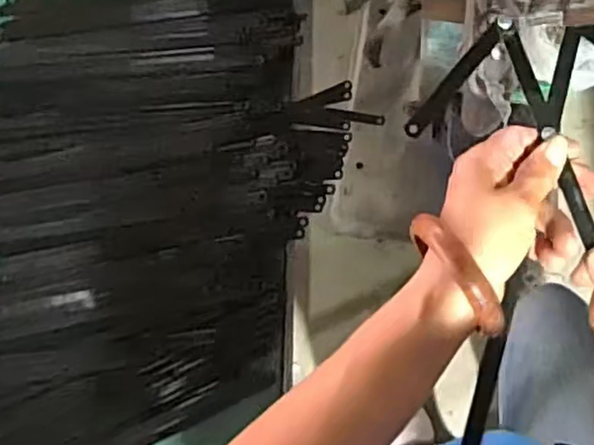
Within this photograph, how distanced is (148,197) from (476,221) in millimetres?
475

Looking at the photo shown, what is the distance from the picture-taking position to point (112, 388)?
2.505ft

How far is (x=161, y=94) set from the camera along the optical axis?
0.801 metres

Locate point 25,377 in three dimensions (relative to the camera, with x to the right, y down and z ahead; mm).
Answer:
(-246, 138, 772)

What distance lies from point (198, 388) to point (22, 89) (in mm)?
386

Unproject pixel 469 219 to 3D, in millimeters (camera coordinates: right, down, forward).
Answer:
(98, -1, 377)

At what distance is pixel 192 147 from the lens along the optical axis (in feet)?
2.553

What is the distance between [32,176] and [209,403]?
30.9cm

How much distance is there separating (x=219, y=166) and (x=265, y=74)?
0.113 meters

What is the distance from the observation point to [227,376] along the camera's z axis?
74.8cm

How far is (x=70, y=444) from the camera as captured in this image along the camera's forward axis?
76.6cm

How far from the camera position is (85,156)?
2.649ft

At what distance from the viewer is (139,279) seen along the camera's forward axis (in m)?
0.764

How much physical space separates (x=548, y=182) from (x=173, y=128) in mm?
497

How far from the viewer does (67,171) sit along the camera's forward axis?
2.658 ft

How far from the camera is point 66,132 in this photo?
81.7 cm

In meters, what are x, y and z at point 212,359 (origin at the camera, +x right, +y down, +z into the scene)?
(-0.074, 0.130, 0.752)

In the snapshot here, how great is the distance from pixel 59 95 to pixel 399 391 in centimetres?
59.5
